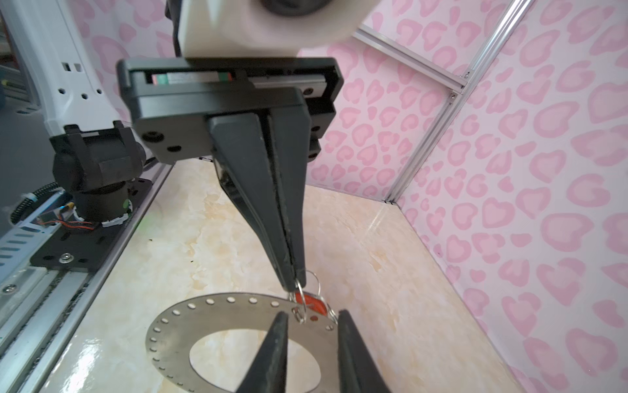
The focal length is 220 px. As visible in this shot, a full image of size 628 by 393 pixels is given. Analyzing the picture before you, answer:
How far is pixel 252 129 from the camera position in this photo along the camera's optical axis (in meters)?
0.10

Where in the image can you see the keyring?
(316, 303)

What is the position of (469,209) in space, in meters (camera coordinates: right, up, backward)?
(0.426, -0.031, -0.597)

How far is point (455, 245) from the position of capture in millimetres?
610

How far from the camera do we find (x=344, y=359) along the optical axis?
74 millimetres

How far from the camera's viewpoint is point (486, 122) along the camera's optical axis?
0.60 m

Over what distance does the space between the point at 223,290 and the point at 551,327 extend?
1.985 feet

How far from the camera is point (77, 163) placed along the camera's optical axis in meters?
0.26

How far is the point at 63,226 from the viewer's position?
0.32m

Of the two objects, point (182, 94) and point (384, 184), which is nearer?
point (182, 94)

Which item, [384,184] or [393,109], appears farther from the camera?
[384,184]

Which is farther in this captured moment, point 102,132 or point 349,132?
point 349,132

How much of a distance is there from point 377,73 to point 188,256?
0.62 m

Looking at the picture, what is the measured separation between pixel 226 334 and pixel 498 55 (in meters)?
0.88

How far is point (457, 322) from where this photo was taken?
48.1 centimetres

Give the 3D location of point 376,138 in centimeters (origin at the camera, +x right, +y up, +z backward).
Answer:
(21.1, 18.2, -72.8)

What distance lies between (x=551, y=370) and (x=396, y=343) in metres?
0.30

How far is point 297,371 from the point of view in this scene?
0.30 m
